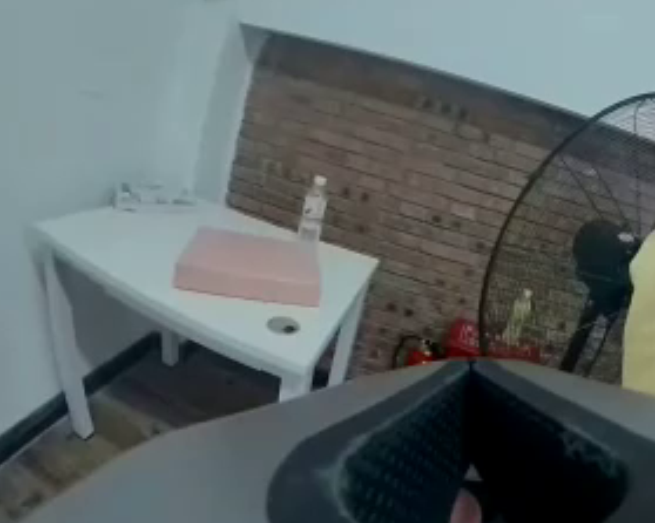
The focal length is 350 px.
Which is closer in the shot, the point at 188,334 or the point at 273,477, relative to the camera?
the point at 273,477

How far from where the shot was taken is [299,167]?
56.12 inches

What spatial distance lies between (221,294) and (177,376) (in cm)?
109.9

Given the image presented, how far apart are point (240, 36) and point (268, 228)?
738 mm

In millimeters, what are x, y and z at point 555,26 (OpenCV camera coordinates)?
(675, -746, 798)

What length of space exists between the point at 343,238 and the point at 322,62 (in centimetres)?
69.7

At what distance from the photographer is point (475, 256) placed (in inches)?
50.57

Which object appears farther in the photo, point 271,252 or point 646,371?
point 271,252

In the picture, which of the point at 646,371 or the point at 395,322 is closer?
the point at 646,371

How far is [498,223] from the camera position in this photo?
1217mm

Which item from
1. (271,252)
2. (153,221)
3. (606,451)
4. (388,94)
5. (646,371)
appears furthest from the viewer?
(388,94)

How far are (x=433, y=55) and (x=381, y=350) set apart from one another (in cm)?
120.0

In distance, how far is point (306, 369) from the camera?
2.194 feet

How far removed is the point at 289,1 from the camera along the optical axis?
1.095 metres

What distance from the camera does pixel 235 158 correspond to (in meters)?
1.514

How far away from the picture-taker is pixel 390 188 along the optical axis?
1322 millimetres

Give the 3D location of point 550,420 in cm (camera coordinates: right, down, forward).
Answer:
(4.7, 3.9, 6.8)

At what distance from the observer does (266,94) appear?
1.391m

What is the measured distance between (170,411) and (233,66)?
137.8 cm

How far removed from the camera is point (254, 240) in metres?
1.003

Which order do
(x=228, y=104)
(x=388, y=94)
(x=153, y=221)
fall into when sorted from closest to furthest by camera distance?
(x=153, y=221), (x=388, y=94), (x=228, y=104)

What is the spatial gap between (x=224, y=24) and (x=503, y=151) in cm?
113.4

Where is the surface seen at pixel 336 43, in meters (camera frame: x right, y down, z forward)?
(-0.010, -0.727, 1.088)
